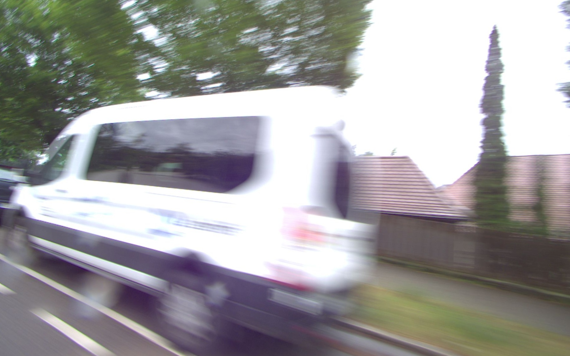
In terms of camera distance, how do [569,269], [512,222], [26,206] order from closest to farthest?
1. [26,206]
2. [569,269]
3. [512,222]

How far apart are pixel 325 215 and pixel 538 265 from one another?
21.7ft

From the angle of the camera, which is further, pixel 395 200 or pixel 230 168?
pixel 395 200

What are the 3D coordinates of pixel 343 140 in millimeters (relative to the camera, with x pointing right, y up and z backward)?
(578, 359, -3099)

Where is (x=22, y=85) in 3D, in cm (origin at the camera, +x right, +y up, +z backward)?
(-722, 244, -849)

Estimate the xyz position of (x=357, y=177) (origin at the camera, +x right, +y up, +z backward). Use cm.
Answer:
(78, 0, -336)

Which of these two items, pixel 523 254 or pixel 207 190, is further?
pixel 523 254

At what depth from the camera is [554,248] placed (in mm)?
6594

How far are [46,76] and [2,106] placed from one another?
149cm

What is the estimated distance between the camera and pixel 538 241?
6716mm

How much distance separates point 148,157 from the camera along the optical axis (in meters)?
3.51

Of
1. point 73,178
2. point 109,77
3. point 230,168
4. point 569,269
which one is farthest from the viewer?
point 569,269

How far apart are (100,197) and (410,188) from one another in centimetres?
839

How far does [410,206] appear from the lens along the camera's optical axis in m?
8.88

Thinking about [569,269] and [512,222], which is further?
[512,222]

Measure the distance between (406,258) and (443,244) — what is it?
3.08 ft

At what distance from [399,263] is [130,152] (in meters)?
6.76

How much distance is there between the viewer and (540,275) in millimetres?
6628

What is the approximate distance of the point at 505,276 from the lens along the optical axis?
689 cm

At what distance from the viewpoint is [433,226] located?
8375 millimetres

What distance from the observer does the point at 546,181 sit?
23.7 feet

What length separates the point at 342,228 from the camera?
301cm

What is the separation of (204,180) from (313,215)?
1097mm
